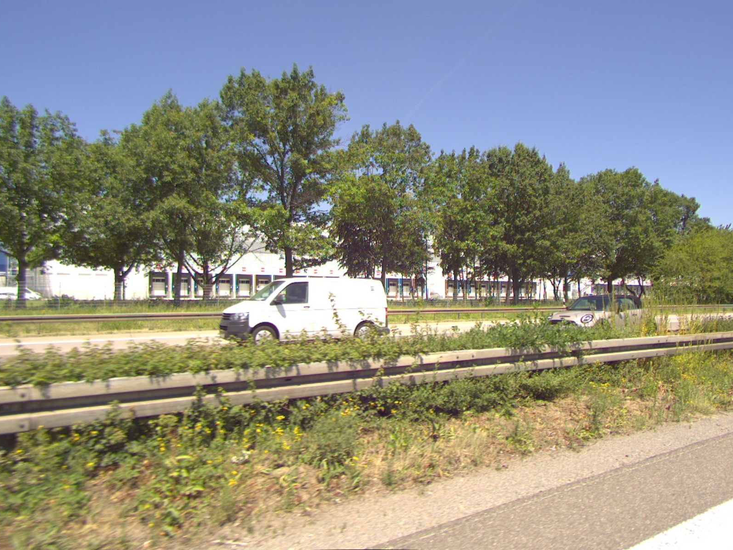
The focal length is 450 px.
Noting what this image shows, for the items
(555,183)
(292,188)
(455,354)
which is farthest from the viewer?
(555,183)

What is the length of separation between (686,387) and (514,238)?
150 feet

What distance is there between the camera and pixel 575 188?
172 feet

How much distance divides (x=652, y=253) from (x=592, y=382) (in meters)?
65.8

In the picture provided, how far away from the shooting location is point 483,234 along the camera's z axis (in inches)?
1889

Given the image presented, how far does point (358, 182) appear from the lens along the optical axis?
38265 mm

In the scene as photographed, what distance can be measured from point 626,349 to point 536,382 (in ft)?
6.71

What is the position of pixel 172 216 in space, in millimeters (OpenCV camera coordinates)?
(-14115, -4123, 32997)

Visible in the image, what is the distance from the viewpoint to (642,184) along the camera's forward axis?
63.6m

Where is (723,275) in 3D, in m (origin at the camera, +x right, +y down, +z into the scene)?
(44.97, 0.11, 56.47)

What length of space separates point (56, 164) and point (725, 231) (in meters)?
77.8

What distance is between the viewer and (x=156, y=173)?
111 feet

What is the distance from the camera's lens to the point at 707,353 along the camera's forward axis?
7729 mm

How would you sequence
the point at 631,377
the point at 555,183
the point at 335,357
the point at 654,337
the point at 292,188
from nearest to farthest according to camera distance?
the point at 335,357, the point at 631,377, the point at 654,337, the point at 292,188, the point at 555,183

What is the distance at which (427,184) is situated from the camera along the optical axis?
4675 cm

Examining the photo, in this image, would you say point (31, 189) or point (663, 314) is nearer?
point (663, 314)

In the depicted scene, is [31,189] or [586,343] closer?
[586,343]

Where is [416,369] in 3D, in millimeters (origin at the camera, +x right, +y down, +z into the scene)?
(510, 928, 4587)

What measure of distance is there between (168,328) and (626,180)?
205ft

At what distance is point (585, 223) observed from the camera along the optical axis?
51262 millimetres

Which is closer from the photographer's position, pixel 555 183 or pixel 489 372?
pixel 489 372

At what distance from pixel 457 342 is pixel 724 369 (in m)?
4.94

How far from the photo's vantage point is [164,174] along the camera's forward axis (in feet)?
99.5
